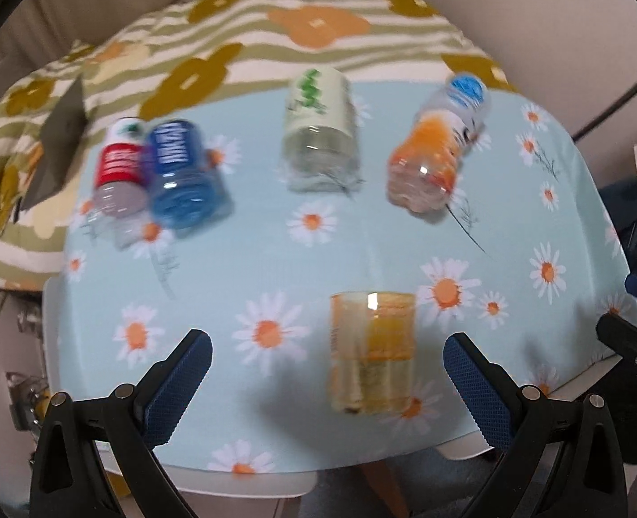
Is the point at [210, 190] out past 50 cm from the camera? nope
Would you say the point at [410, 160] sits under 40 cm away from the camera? yep
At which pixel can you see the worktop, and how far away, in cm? [251, 258], 23.3 cm
